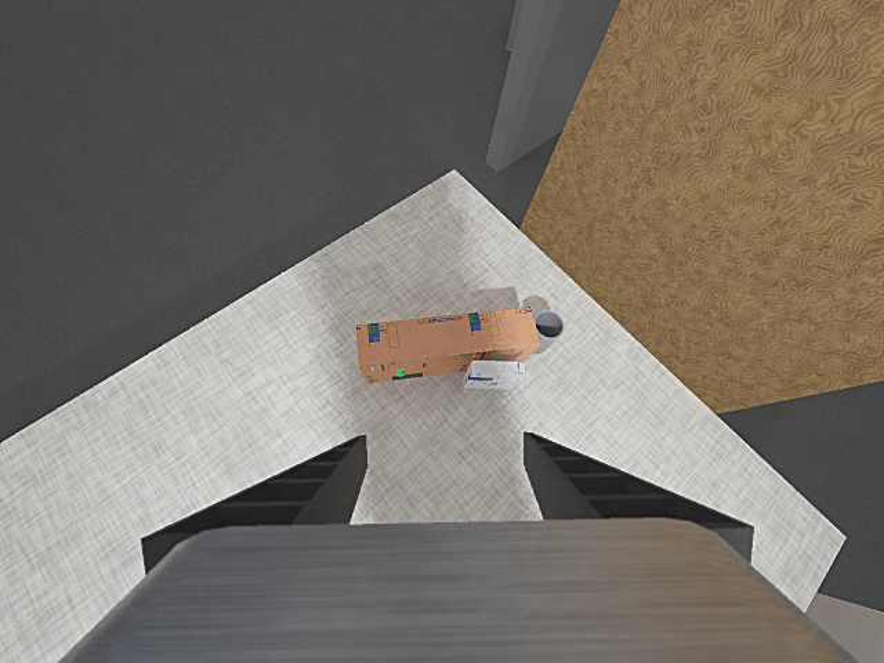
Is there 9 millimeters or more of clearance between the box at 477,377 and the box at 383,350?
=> no
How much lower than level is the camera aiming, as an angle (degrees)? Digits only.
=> 68
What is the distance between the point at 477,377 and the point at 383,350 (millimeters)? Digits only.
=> 101
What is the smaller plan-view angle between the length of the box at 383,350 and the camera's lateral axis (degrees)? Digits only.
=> 9
